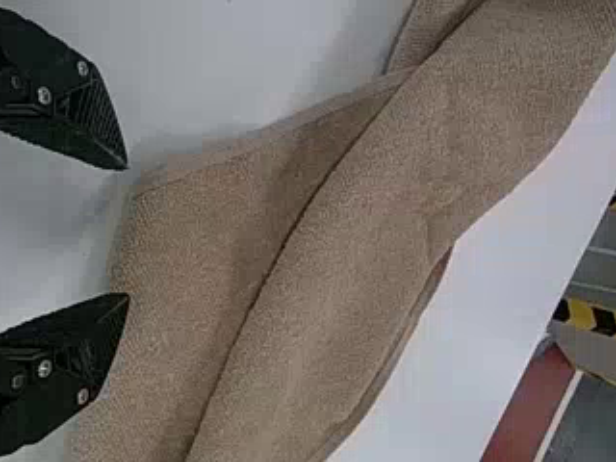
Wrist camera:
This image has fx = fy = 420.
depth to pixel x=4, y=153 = 188 millimeters
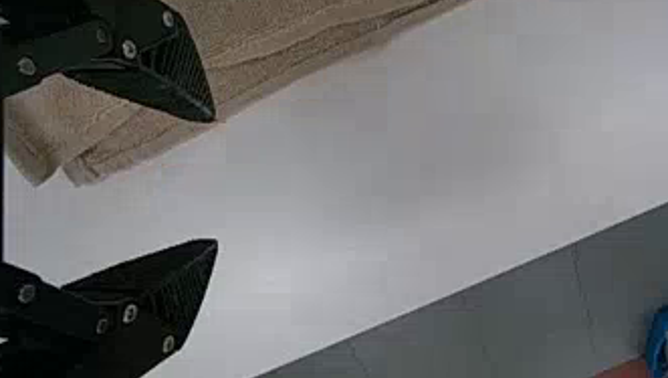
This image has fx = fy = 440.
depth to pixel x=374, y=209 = 310 millimeters
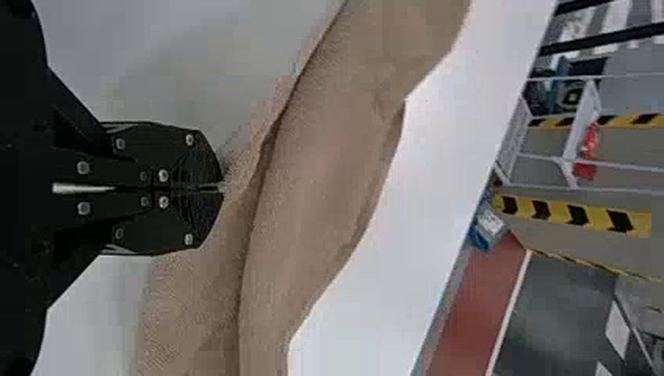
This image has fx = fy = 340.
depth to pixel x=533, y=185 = 2099 millimeters
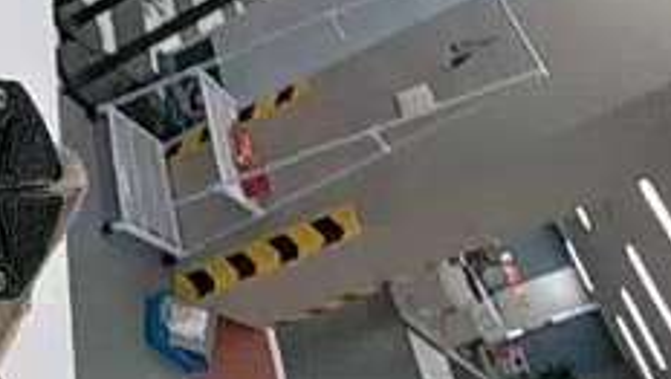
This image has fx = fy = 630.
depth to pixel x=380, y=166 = 2361 millimeters
